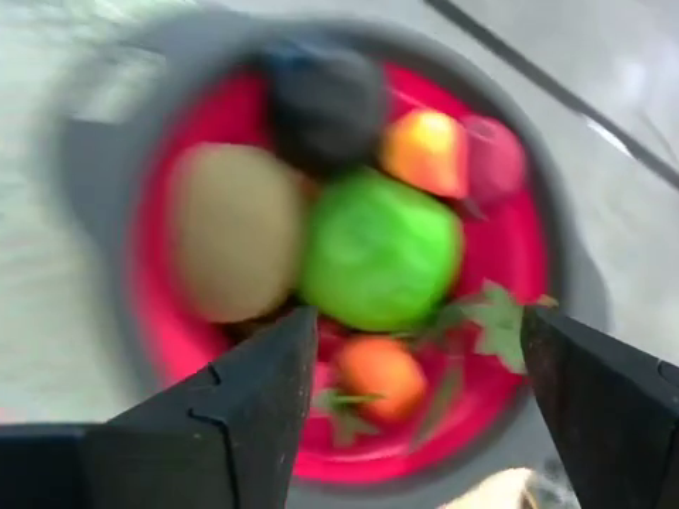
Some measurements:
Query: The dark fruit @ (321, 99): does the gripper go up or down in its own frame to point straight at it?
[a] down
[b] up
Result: b
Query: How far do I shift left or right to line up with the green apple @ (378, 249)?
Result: Left by 1.4 cm
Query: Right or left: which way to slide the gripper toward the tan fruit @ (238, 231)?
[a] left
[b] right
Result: a
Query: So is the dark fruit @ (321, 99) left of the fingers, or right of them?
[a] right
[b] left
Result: b
